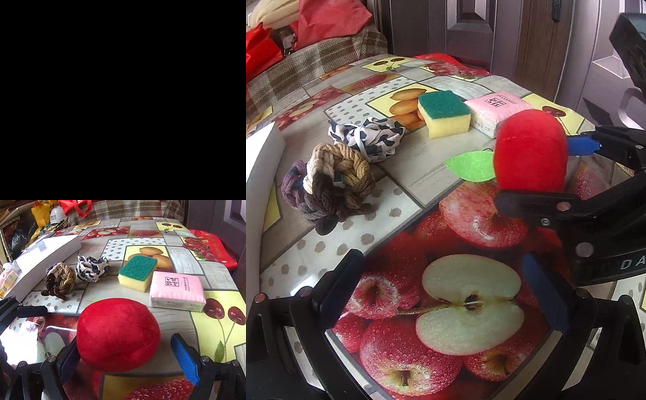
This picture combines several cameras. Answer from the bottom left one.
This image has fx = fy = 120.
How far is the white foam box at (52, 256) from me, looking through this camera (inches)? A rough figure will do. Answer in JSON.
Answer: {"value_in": 9}
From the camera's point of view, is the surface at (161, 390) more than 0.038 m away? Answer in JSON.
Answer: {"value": true}
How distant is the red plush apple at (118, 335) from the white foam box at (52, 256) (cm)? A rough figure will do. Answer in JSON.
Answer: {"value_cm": 26}
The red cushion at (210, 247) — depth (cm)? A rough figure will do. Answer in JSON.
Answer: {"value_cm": 44}
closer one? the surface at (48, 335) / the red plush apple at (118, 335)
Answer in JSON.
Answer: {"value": "red plush apple at (118, 335)"}
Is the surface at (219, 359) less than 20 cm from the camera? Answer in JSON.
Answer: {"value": true}
